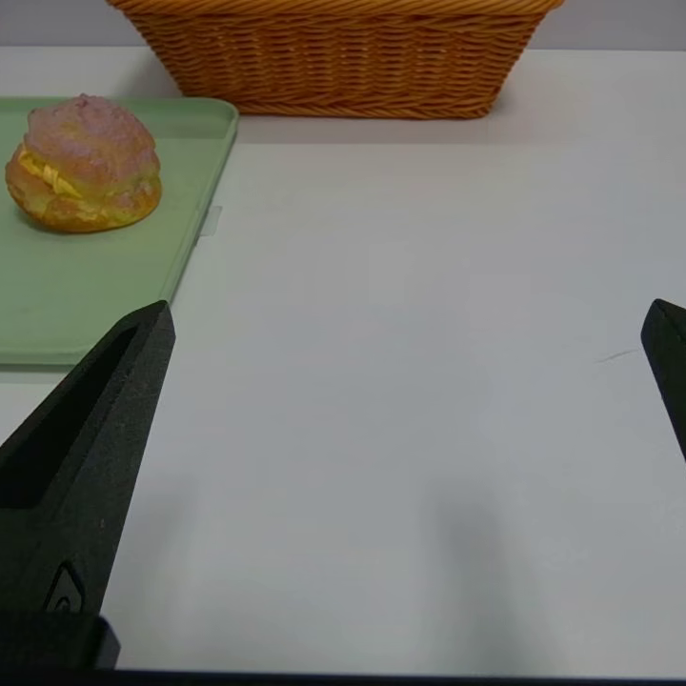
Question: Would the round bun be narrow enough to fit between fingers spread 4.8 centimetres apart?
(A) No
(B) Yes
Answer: (A) No

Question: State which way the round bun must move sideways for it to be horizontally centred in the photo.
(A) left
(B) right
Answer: (B) right

